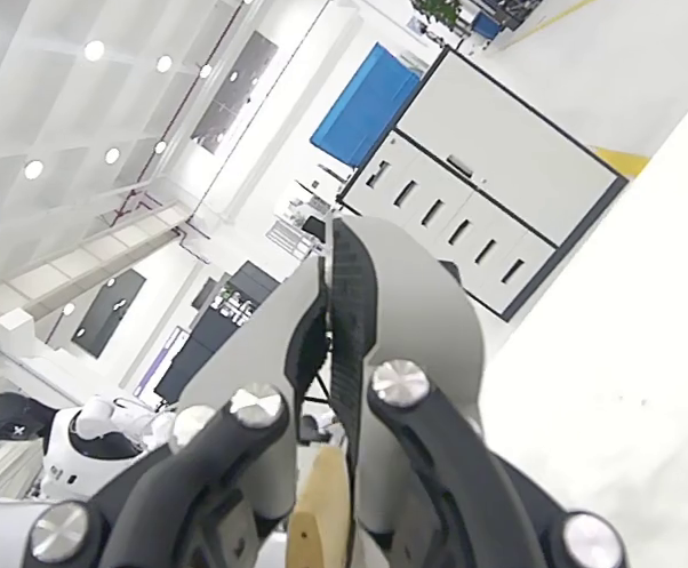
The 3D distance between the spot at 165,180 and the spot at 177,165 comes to 0.30 meters.
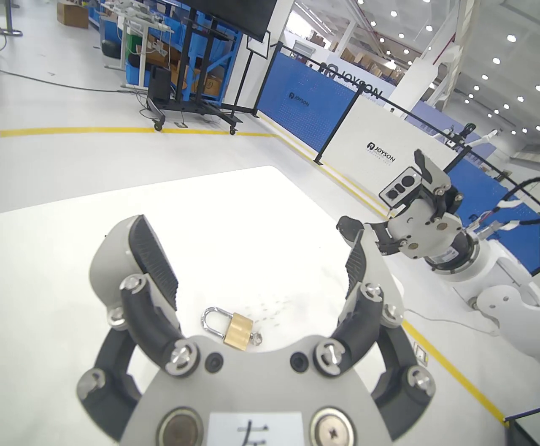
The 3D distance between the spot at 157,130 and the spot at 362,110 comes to 2.51 meters.
